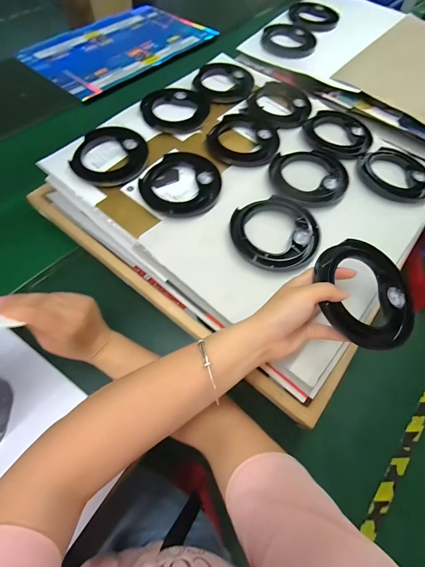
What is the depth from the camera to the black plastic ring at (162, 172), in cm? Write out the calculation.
Edge pixels: (137, 185), (222, 185)
Physical span parallel to the image plane ≈ 13.9 cm
Span in the image = 222 - 137 = 85 px
Focal length ≈ 280 px
Depth = focal length × physical span / span in the image = 280 × 13.9 / 85 = 45.8 cm
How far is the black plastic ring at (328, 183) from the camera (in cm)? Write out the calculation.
Edge pixels: (269, 179), (349, 179)
Physical span parallel to the image plane ≈ 13.6 cm
Span in the image = 349 - 269 = 80 px
Depth = focal length × physical span / span in the image = 280 × 13.6 / 80 = 47.6 cm
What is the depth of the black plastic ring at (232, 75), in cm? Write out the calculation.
Edge pixels: (192, 83), (254, 83)
Physical span parallel to the image plane ≈ 13.1 cm
Span in the image = 254 - 192 = 62 px
Depth = focal length × physical span / span in the image = 280 × 13.1 / 62 = 59.2 cm
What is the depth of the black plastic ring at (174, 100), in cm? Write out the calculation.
Edge pixels: (140, 109), (210, 109)
Physical span parallel to the image plane ≈ 13.8 cm
Span in the image = 210 - 140 = 70 px
Depth = focal length × physical span / span in the image = 280 × 13.8 / 70 = 55.2 cm
